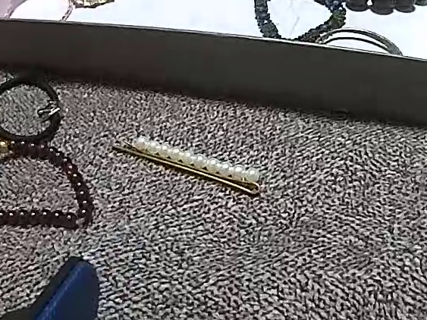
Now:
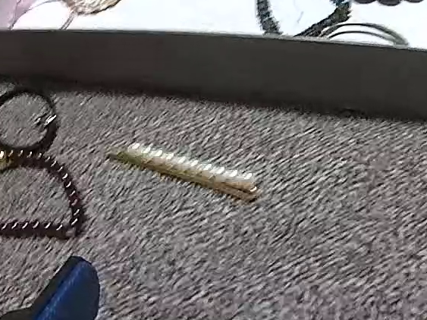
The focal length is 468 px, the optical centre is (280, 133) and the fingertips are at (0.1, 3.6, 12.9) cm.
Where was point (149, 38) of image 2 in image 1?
[151, 34]
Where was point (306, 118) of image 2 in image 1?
[304, 119]
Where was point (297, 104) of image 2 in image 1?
[296, 105]
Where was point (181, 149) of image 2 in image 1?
[186, 144]
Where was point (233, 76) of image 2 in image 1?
[235, 76]
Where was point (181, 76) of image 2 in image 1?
[183, 73]
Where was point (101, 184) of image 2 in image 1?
[107, 175]
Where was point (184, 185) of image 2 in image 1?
[189, 179]
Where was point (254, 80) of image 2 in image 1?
[255, 80]
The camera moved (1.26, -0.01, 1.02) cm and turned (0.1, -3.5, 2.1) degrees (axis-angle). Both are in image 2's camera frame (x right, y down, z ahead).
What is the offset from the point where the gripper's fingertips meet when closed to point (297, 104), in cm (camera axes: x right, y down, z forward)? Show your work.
In image 1: (296, 105)
Lens distortion: small
With the camera's turn undone = (296, 105) rotated by (-0.1, 3.5, -2.1) degrees = (324, 105)
Disparity in x = 324 − 297 = 27 px
Pixels from centre = 324 − 280 = 44 px
Depth = (focal length × move right − pixels from centre × move ahead) ÷ disparity = (468 × 1.26 − 44 × 1.02) ÷ 27 = (589.68 − 44.88) ÷ 27 = 544.8 ÷ 27 = 20.2 cm
Right of the camera = (x − centre x) × depth ÷ focal length = (297 − 280) × 20.2 ÷ 468 = 0.7 cm
Down from the camera = (y − centre y) × depth ÷ focal length = (104 − 133) × 20.2 ÷ 468 = -1.3 cm
From the fingertips = (right, down, depth) − fingertips = (0.7, -1.3, 20.2) − (0.1, 3.6, 12.9) = (0.6, -4.9, 7.3) cm
If I closed now, would that point be between the fingertips? no
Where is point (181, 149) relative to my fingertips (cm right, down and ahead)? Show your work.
In image 1: (186, 144)
Lens distortion: small
With the camera's turn undone = (186, 144) rotated by (-0.1, 3.5, -2.1) degrees = (216, 148)
Disparity in x = 216 − 181 = 35 px
Pixels from centre = 216 − 280 = -64 px
Depth = (focal length × move right − pixels from centre × move ahead) ÷ disparity = (468 × 1.26 − (-64) × 1.02) ÷ 35 = (589.68 − (-65.28)) ÷ 35 = 654.96 ÷ 35 = 18.7 cm
Right of the camera = (x − centre x) × depth ÷ focal length = (181 − 280) × 18.7 ÷ 468 = -4.0 cm
Down from the camera = (y − centre y) × depth ÷ focal length = (149 − 133) × 18.7 ÷ 468 = 0.6 cm
From the fingertips = (right, down, depth) − fingertips = (-4.0, 0.6, 18.7) − (0.1, 3.6, 12.9) = (-4.1, -3.0, 5.8) cm
If I closed now, would that point be between the fingertips? no
